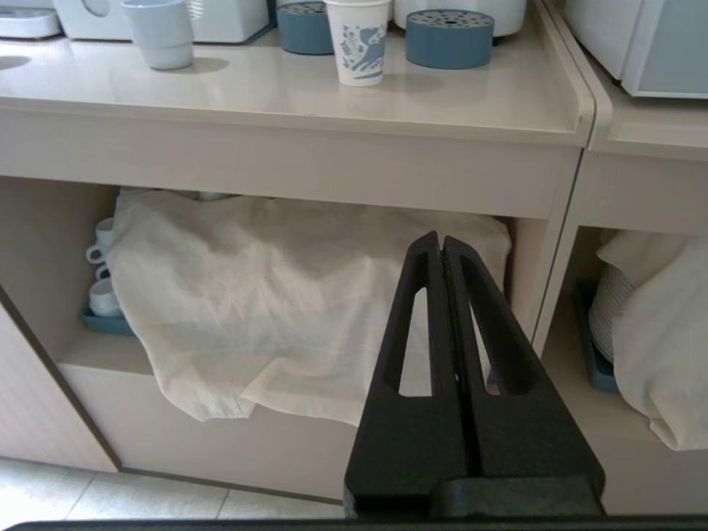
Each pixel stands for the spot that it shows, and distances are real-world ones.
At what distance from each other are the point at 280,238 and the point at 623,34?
0.565 m

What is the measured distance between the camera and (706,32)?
0.451m

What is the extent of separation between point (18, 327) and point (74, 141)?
1.373 ft

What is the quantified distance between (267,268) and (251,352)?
0.568ft

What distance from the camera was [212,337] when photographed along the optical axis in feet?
2.909

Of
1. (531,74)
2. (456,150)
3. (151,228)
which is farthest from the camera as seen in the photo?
(151,228)

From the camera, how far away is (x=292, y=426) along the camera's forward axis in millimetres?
900

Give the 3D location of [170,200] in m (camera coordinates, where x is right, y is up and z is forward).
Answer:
(-0.332, 0.120, 0.927)

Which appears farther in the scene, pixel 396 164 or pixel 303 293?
pixel 303 293

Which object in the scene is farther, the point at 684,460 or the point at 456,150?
the point at 684,460

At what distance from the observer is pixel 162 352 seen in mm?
877

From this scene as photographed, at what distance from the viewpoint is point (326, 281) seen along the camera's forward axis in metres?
0.786

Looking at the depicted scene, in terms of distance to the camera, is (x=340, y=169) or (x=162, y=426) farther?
(x=162, y=426)

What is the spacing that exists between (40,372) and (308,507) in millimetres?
591

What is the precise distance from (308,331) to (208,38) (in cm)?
47.5

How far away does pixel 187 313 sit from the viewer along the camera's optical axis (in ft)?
2.885

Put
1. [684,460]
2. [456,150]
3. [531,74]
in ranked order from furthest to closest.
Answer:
[684,460]
[531,74]
[456,150]

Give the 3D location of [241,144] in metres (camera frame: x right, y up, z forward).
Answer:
(-0.122, 0.135, 0.552)

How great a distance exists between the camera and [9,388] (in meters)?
0.986

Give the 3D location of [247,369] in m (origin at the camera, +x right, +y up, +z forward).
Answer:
(-0.184, -0.182, 0.872)

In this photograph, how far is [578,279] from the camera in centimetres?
94.9

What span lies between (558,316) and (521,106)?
21.53 inches

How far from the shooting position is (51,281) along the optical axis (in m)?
0.903
